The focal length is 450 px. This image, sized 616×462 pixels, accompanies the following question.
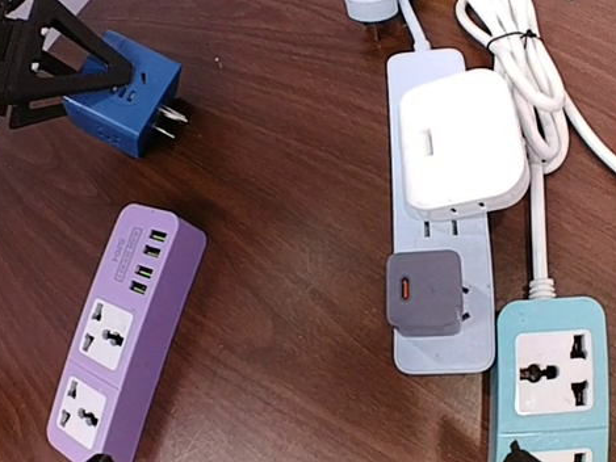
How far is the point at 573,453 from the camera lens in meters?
0.141

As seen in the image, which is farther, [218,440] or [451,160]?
[218,440]

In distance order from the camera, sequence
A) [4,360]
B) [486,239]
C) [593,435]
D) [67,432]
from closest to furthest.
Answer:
[593,435] < [486,239] < [67,432] < [4,360]

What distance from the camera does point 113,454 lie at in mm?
214

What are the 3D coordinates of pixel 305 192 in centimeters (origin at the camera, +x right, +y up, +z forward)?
(-0.2, 2.2, 25.7)

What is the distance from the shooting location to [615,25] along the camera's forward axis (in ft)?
0.762

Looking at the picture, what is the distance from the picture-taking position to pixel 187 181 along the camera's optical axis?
289 mm

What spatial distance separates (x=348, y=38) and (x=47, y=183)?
27.6 centimetres

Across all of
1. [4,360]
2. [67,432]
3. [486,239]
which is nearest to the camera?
[486,239]

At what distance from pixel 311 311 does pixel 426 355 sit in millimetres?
71

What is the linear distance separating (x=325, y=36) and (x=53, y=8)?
183 millimetres

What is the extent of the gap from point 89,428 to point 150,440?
38mm

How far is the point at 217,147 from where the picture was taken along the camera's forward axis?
0.955ft

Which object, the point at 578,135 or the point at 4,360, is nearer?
the point at 578,135

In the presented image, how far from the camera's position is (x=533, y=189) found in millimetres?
200

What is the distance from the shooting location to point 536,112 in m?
0.219

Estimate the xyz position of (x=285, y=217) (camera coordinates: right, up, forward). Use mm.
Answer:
(-13, 8, 256)

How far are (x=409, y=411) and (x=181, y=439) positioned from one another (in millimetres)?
127

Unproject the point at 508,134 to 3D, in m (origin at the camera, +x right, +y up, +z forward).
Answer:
(0.083, 0.041, 0.170)

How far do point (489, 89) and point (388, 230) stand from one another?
0.297 feet

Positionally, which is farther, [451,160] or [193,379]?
[193,379]

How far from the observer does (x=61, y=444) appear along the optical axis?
214 mm

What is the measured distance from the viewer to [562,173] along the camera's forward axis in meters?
0.213
